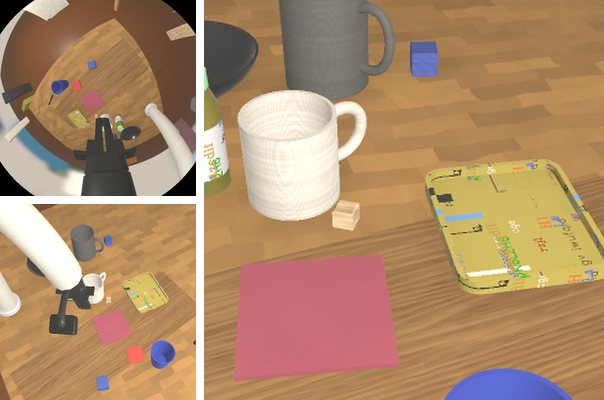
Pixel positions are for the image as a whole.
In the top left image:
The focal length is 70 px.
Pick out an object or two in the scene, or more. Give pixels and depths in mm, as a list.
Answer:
- cup [58,86]: 350 mm
- block [91,64]: 297 mm
- bowl [130,133]: 469 mm
- bottle [119,122]: 351 mm
- cube [96,116]: 419 mm
- tile [92,100]: 395 mm

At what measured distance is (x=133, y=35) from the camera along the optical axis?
0.698 m

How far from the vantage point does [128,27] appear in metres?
0.652

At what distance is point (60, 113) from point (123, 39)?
59.7 centimetres

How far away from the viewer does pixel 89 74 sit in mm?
346

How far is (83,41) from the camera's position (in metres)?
0.283

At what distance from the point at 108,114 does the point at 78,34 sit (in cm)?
116.8

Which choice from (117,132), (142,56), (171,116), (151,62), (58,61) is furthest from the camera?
(171,116)

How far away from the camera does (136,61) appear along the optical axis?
295 millimetres

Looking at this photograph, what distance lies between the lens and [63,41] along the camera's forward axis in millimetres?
819

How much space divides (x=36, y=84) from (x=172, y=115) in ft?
10.865

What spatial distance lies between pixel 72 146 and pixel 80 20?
1.774 m

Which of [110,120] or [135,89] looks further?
[110,120]

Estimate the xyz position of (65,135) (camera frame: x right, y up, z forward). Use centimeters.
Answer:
(-29.8, -34.0, 56.4)

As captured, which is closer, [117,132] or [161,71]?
[117,132]

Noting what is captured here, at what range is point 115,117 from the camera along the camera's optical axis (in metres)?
0.415

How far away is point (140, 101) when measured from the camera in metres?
0.372

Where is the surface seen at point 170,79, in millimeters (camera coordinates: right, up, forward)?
(1347, 349, 839)
